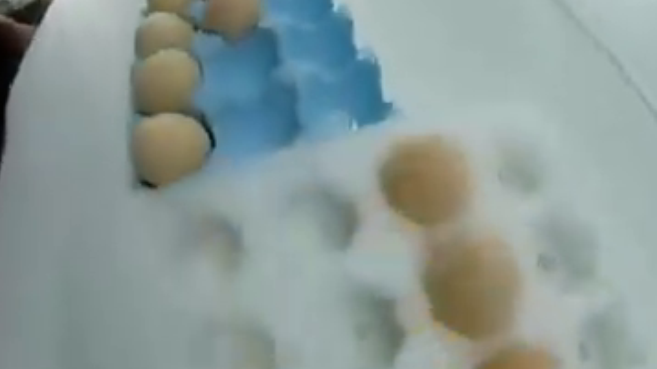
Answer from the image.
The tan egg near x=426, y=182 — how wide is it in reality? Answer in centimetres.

Around 4 centimeters, I'd say.

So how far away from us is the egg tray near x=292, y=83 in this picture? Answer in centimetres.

Close to 19 centimeters.

